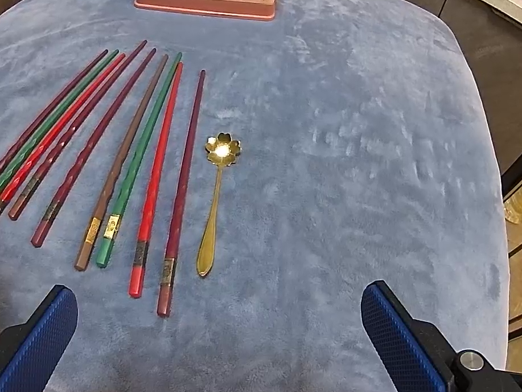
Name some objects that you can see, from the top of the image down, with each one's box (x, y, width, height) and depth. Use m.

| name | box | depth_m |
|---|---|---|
| red chopstick | [31, 48, 125, 199] | 0.237 |
| green chopstick | [96, 52, 86, 216] | 0.237 |
| red chopstick | [8, 52, 130, 168] | 0.270 |
| brown chopstick | [75, 54, 93, 217] | 0.230 |
| red chopstick | [128, 63, 55, 236] | 0.228 |
| red chopstick | [157, 70, 49, 247] | 0.220 |
| gold flower spoon | [196, 133, 45, 144] | 0.294 |

